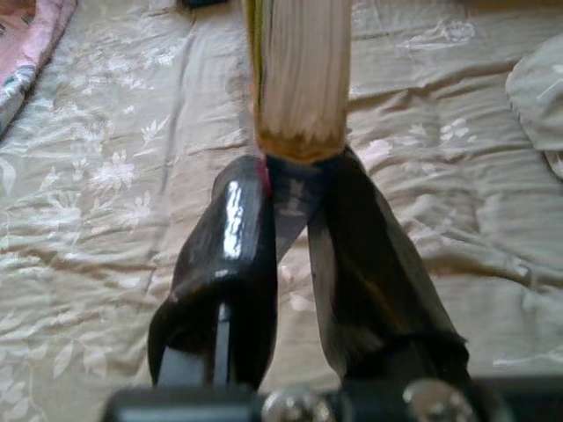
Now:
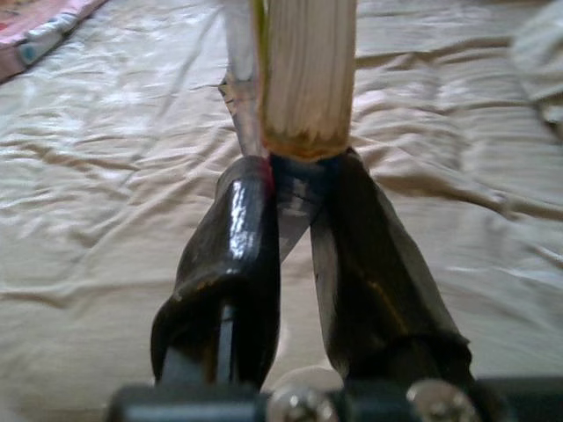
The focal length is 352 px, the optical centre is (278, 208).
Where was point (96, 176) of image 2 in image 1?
[116, 284]
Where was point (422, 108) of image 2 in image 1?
[430, 159]
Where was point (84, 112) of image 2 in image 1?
[76, 196]
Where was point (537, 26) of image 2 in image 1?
[533, 67]
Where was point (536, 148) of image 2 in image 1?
[549, 202]
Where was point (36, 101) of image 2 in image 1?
[19, 188]
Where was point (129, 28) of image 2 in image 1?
[97, 74]
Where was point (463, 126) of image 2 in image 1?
[473, 176]
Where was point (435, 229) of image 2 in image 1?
[473, 315]
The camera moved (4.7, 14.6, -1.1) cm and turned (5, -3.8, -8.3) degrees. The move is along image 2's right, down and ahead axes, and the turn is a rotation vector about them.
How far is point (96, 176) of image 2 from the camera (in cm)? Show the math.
In image 1: (116, 284)
Lens distortion: small
Without the rotation = (116, 284) rotated by (-5, 3.8, 8.3) degrees = (129, 291)
Shift in y = 291 - 176 = 115 px
Pixels from centre = 291 - 208 = 83 px
Depth = (focal length × move down - pixels from centre × move ahead) / shift = (352 × 14.6 - 83 × (-1.1)) / 115 = (5139.2 - (-91.3)) / 115 = 5230.5 / 115 = 45.5 cm
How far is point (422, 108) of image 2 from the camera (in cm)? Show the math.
In image 1: (430, 159)
Lens distortion: small
Without the rotation = (430, 159) rotated by (-5, 3.8, 8.3) degrees = (461, 214)
Shift in y = 214 - 108 = 106 px
Pixels from centre = 214 - 208 = 6 px
Depth = (focal length × move down - pixels from centre × move ahead) / shift = (352 × 14.6 - 6 × (-1.1)) / 106 = (5139.2 - (-6.6)) / 106 = 5145.8 / 106 = 48.5 cm
